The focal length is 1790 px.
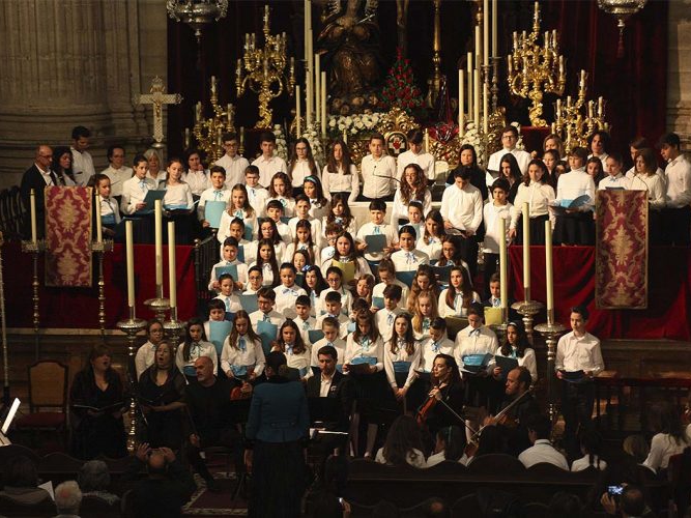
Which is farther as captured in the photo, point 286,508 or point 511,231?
point 511,231

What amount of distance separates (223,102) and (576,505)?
525 inches

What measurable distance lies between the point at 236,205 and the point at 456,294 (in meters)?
2.79

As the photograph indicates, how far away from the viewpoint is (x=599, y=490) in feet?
37.2

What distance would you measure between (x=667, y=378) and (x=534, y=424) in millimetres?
2574

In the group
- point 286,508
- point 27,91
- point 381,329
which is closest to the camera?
point 286,508

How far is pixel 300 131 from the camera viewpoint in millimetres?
20752

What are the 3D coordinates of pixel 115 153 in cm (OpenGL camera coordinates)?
(-237, 109, -1853)

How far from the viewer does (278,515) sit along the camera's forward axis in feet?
41.6

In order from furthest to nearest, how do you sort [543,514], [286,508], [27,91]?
[27,91] > [286,508] > [543,514]

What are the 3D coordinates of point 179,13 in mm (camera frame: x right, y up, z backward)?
(-1768, 2613, -19133)

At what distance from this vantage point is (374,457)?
14.0 m

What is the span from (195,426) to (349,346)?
1600 mm

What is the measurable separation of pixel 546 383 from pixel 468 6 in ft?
28.0

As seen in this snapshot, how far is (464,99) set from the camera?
68.2 feet

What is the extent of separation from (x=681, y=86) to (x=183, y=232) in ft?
23.8

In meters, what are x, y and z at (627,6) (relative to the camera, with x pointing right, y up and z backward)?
(2.97, 2.66, -18.88)

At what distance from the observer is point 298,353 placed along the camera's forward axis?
15.3 metres

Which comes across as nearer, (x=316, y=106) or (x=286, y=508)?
(x=286, y=508)

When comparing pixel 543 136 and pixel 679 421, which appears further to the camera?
pixel 543 136

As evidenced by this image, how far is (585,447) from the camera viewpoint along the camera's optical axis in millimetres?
12727

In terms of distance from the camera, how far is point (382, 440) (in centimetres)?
1462

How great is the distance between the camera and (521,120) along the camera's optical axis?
2288cm
